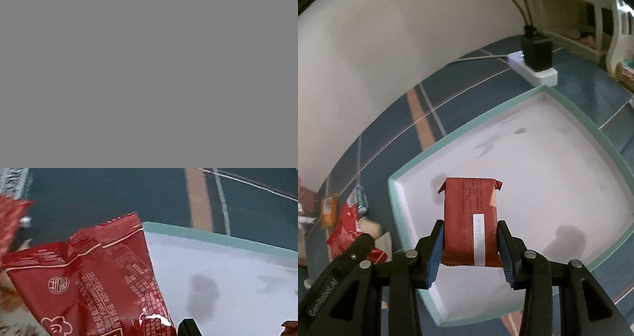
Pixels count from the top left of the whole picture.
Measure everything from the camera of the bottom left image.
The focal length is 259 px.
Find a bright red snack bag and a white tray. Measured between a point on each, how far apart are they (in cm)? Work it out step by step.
Bright red snack bag: pixel (102, 319), depth ~ 9.4 cm
White tray: pixel (260, 290), depth ~ 24.4 cm
Offset in the image plane ~ 15.2 cm
Depth offset = 24.4 - 9.4 = 15.0 cm
Straight-line distance = sqrt(offset in the image plane**2 + depth offset**2) = sqrt(15.2**2 + 15.0**2) = 21.4 cm
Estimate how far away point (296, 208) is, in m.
0.325
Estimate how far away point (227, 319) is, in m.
0.222
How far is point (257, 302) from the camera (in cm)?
23.7
